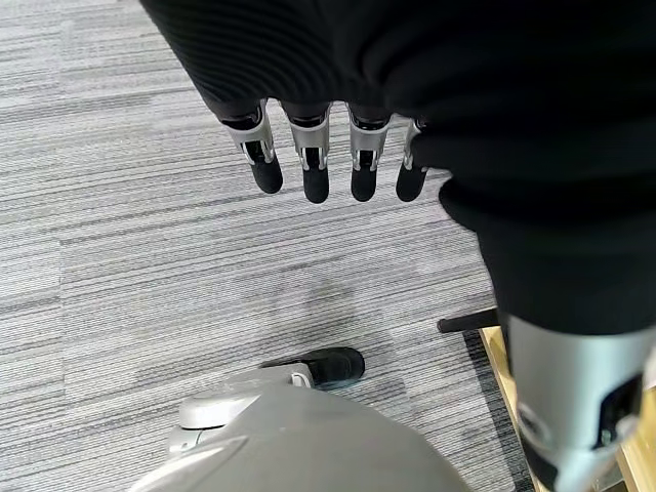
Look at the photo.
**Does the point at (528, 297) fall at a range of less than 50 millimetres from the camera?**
no

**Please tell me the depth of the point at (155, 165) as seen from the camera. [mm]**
599 millimetres, roughly.

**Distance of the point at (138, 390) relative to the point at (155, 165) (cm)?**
approx 39 centimetres

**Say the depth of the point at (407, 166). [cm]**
I'd say 17 centimetres.

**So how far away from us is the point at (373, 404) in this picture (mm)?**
Around 538 millimetres.

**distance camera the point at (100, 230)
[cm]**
Its depth is about 56 centimetres.

